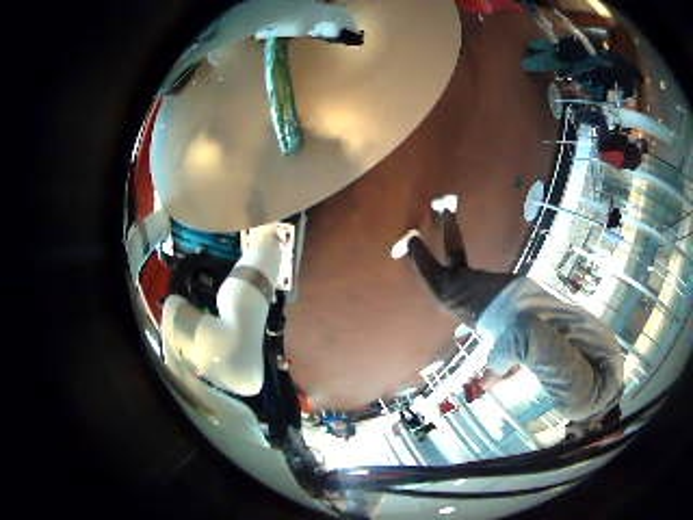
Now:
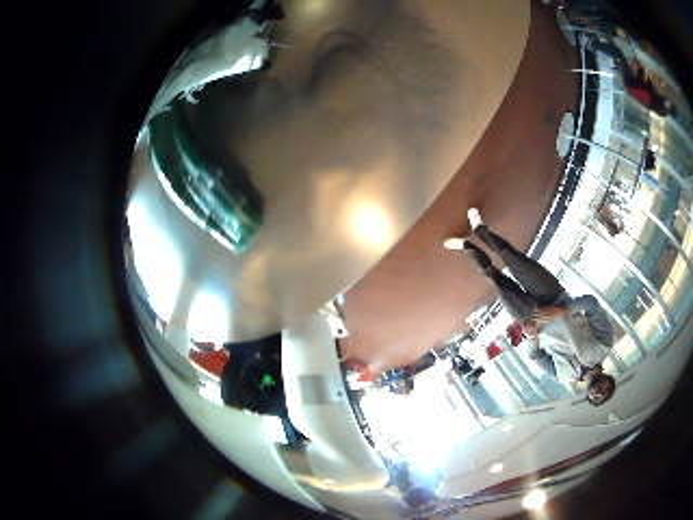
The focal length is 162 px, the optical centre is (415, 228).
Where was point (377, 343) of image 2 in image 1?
[321, 374]
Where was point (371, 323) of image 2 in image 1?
[317, 348]
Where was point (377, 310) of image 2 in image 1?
[326, 334]
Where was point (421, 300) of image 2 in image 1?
[373, 335]
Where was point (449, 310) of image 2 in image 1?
[403, 356]
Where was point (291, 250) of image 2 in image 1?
[299, 167]
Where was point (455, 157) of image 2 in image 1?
[379, 153]
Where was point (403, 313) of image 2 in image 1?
[352, 345]
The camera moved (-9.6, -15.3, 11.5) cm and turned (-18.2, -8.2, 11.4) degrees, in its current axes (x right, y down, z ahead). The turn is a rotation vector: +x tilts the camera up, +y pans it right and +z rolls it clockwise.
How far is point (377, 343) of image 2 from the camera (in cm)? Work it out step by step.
Same point in image 1: (321, 374)
Lens distortion: too large to triangulate
Depth by eye ≈ 203.7 cm
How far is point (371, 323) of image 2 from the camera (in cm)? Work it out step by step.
Same point in image 1: (317, 348)
Lens distortion: too large to triangulate
Depth by eye ≈ 166.7 cm
